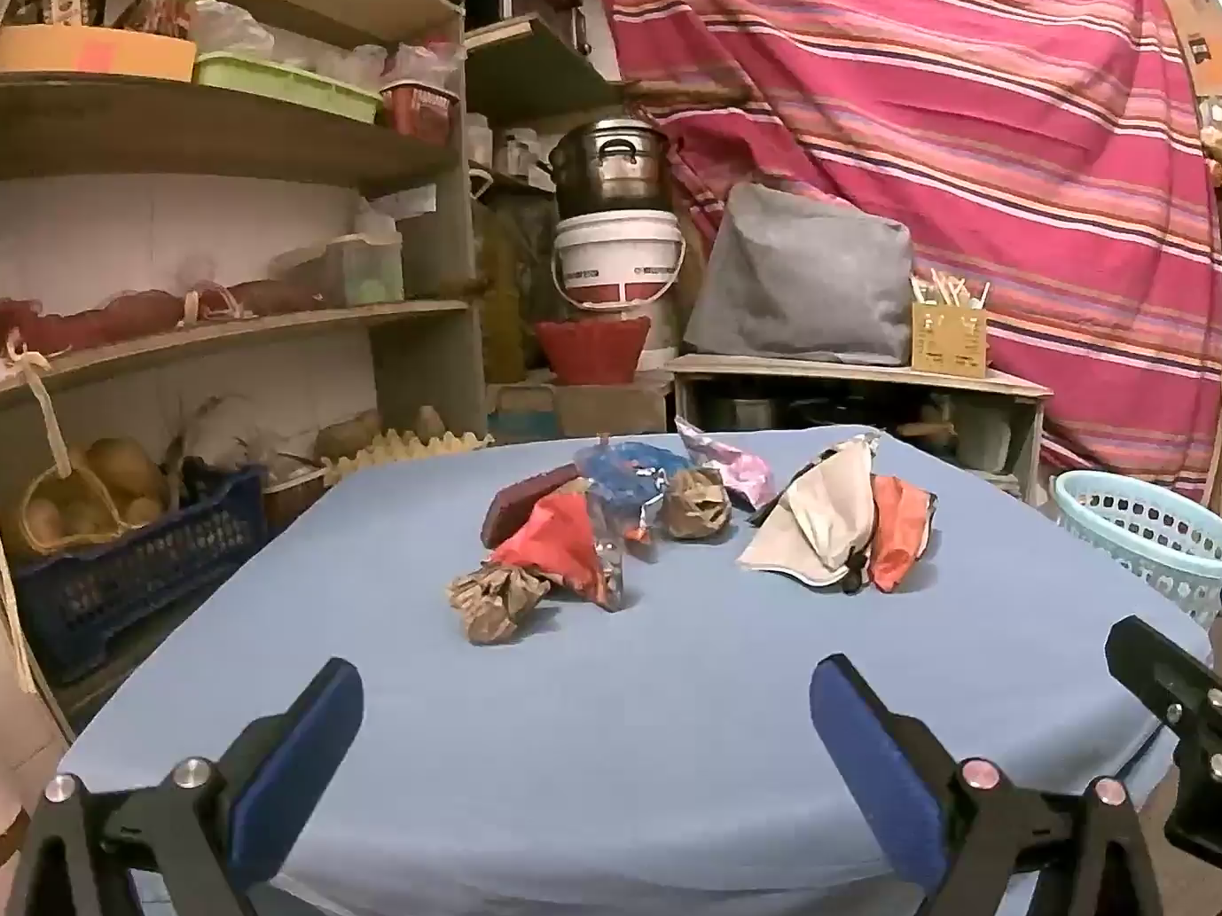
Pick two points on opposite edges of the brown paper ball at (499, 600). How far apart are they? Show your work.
Real span: about 5.1 cm
Opposite edges: (460, 620), (544, 578)
Span in pixels = sqrt((544 - 460)^2 + (620 - 578)^2) = 94 px
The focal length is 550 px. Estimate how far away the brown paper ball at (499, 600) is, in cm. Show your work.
Depth = focal length * real span / span in pixels = 550 * 5.1 / 94 = 29.8 cm
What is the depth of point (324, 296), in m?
0.74
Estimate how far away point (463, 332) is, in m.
0.98
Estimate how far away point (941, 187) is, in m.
0.94
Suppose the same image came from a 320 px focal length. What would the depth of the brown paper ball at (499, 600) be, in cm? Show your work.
Depth = focal length * real span / span in pixels = 320 * 5.1 / 94 = 17.4 cm
